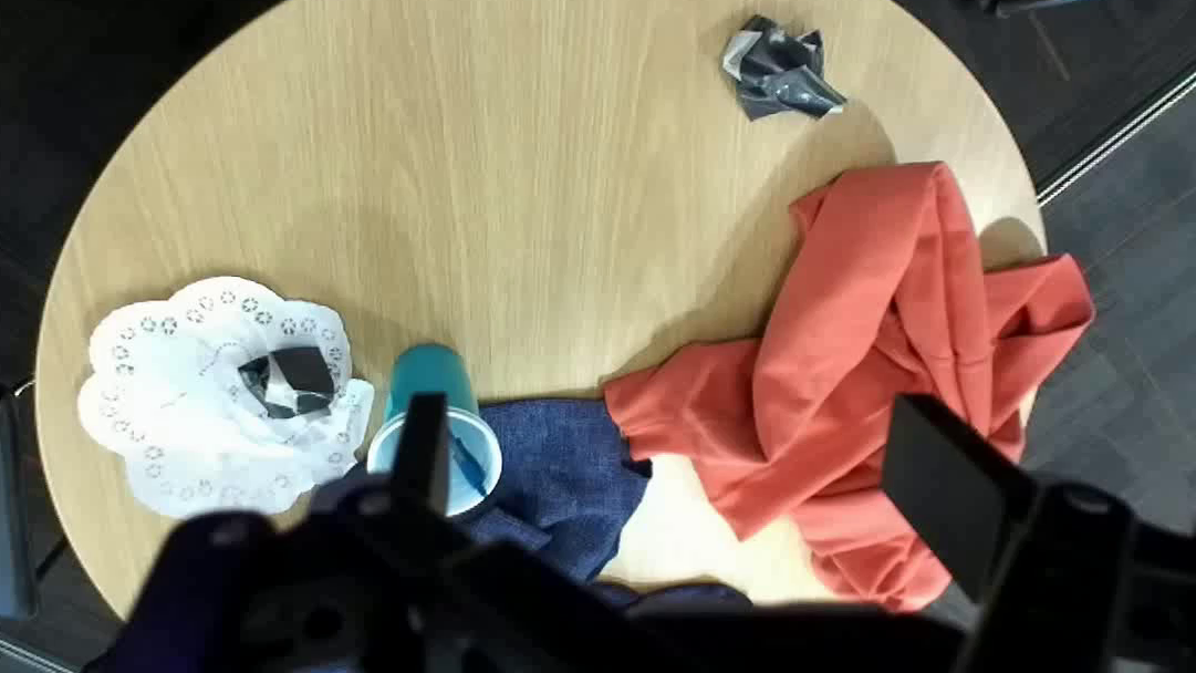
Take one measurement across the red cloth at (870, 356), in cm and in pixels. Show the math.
True size ≈ 34.5 cm
Opposite edges: (739, 536), (970, 221)
Size in pixels = √((970 − 739)² + (536 − 221)²) = 391 px
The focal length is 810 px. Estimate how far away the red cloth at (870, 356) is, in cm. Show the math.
Depth = focal length × true size ÷ size in pixels = 810 × 34.5 ÷ 391 = 71.5 cm
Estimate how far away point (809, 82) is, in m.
0.574
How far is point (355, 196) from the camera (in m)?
0.614
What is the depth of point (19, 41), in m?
1.213
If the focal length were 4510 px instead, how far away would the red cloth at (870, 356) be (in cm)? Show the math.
Depth = focal length × true size ÷ size in pixels = 4510 × 34.5 ÷ 391 = 397.9 cm
